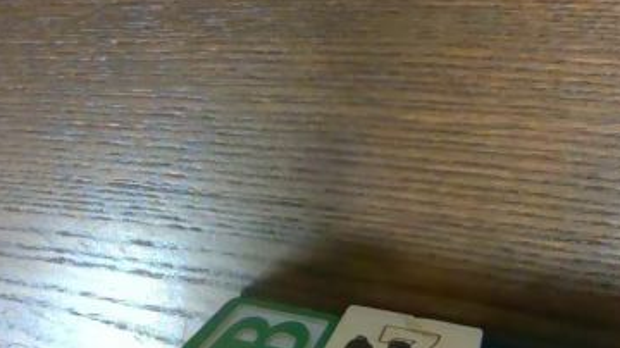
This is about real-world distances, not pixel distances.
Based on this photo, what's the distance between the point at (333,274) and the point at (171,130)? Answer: Just about 5.1 cm.
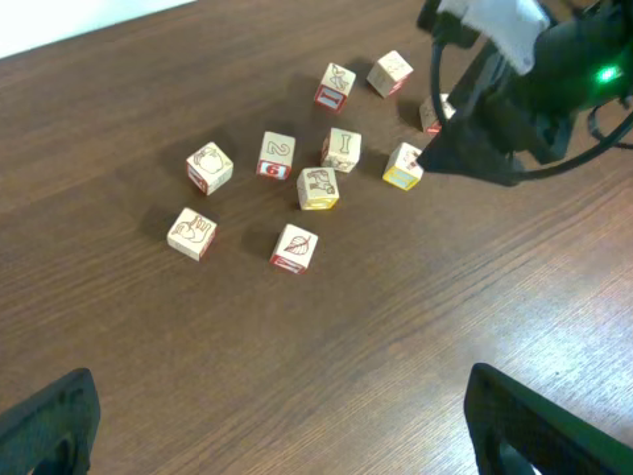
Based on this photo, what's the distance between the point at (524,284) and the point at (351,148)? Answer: Just about 22.9 cm.
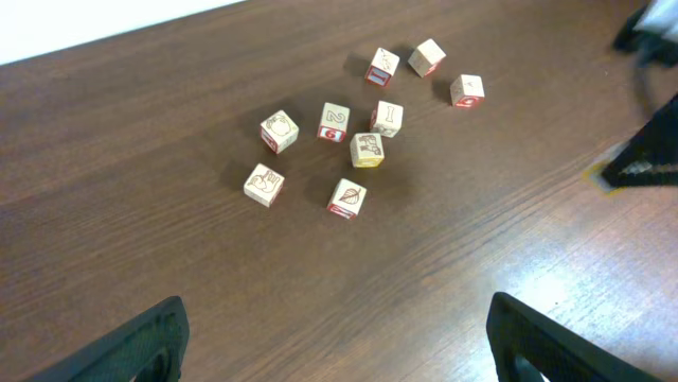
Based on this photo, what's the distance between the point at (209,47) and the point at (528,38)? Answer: Just about 48.2 cm.
